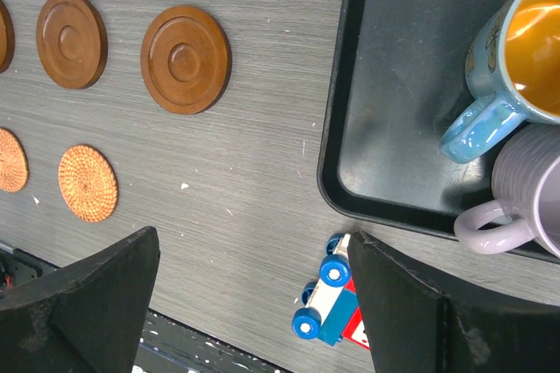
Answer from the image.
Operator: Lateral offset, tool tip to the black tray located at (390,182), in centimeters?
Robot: 12.5 to the right
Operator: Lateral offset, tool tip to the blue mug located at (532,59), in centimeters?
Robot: 21.0 to the right
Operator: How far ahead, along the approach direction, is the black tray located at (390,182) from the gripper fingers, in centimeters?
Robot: 12.9
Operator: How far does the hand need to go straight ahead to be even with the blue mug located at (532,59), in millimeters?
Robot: 159
